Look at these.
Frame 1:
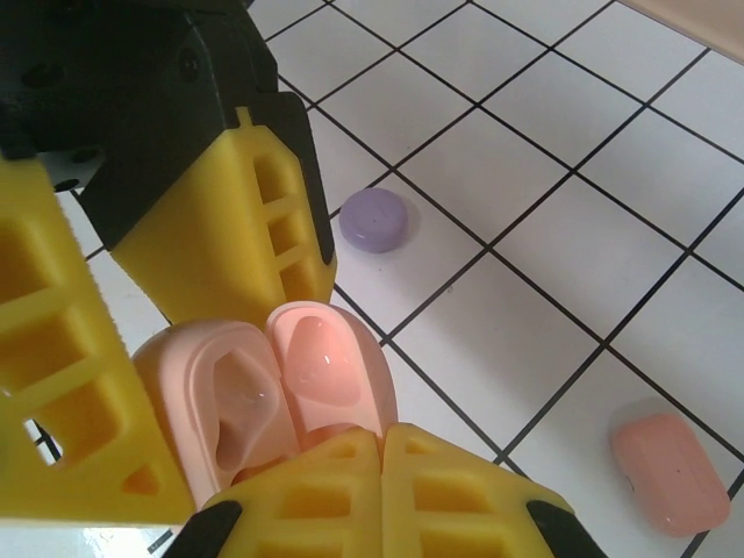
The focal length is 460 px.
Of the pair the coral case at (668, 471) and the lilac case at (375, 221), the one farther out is the lilac case.
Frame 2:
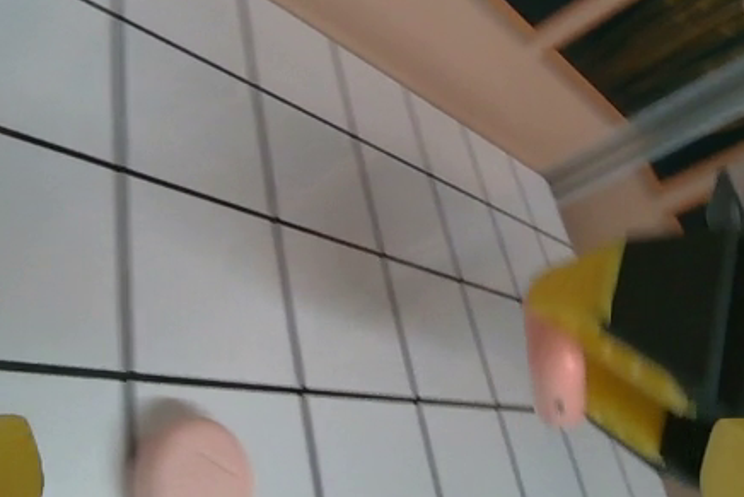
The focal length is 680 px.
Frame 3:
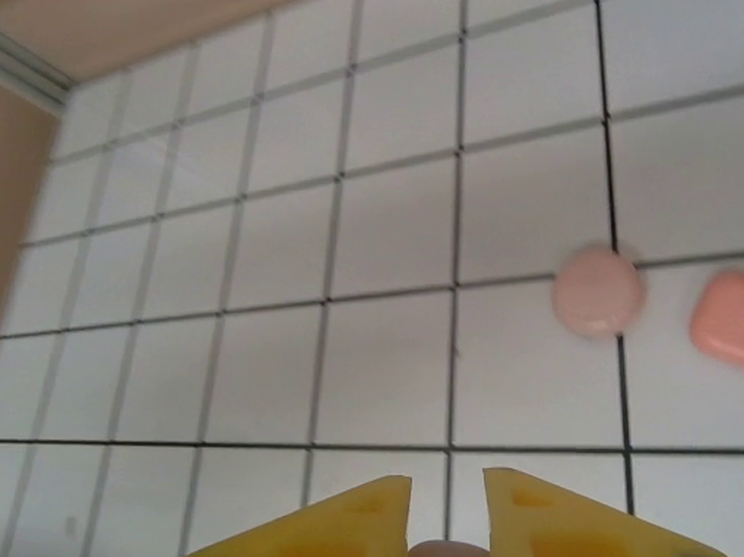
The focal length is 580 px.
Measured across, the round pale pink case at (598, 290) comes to 48 mm.
